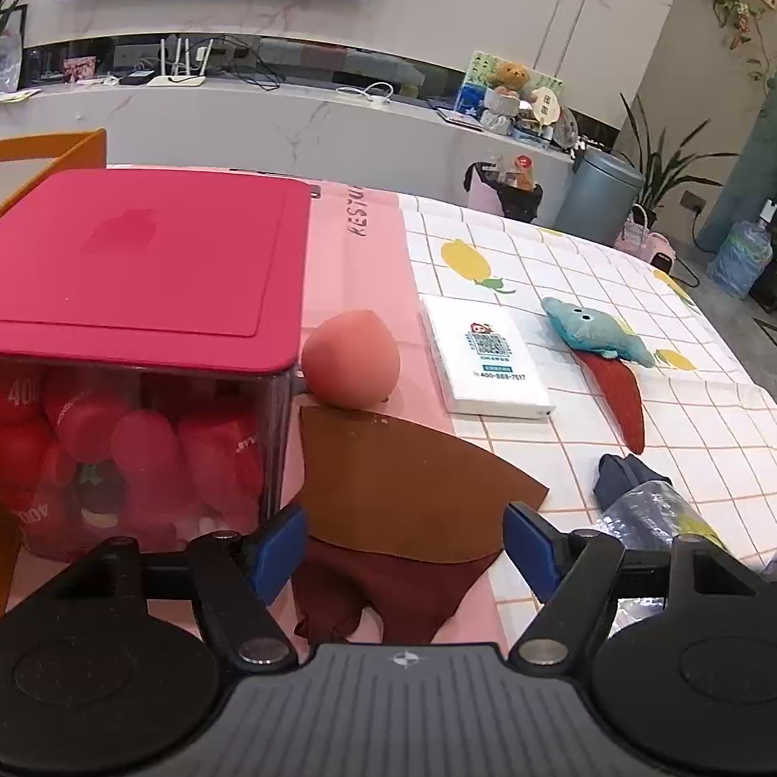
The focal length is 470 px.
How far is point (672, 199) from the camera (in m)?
1.93
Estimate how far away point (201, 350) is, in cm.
9.5
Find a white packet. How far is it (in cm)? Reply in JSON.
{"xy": [485, 355], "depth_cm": 28.9}
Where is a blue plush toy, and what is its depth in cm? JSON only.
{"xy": [594, 333], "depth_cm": 32.3}
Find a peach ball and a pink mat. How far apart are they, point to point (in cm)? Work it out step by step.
Peach ball: at (350, 359), depth: about 22.6 cm
Pink mat: at (364, 267), depth: about 35.4 cm
Offset across the image: about 8.3 cm
Depth offset = 35.4 - 22.6 = 12.8 cm
Straight-line distance = sqrt(offset across the image^2 + depth offset^2) = sqrt(8.3^2 + 12.8^2) = 15.3 cm
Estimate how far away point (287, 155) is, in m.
1.39
